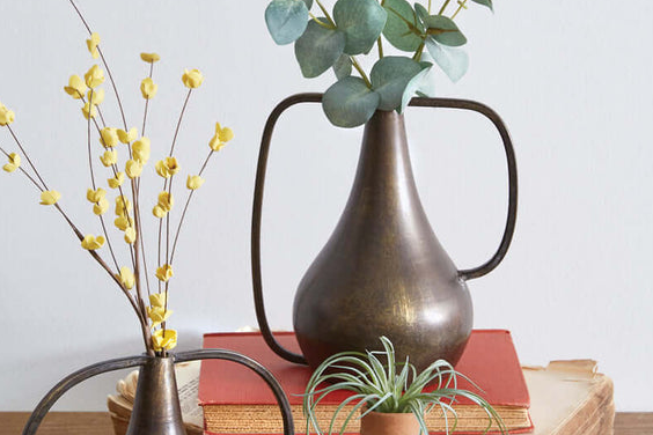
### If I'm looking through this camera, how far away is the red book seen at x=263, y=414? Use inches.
39.3

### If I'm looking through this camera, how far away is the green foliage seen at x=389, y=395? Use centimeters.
91.1

